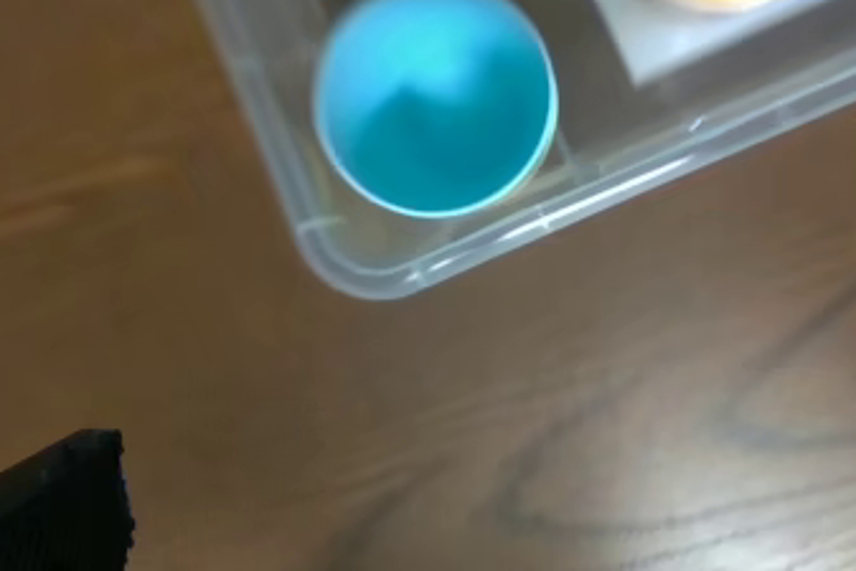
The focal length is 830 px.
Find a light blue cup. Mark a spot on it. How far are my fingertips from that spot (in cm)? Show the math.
Where the fingertips would meet: at (496, 468), depth ≈ 9.5 cm
Light blue cup: at (438, 95), depth ≈ 31.1 cm
Forward = object depth − fingertip depth = 31.1 − 9.5 = 21.6 cm
Right of the fingertips ≈ -2.4 cm
Down from the fingertips ≈ -6.5 cm
Distance = √(forward² + right² + down²) = √(21.6² + (-2.4)² + (-6.5)²) = 22.7 cm
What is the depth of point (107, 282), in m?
0.405
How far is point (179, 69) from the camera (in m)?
0.406
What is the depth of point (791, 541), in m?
0.379
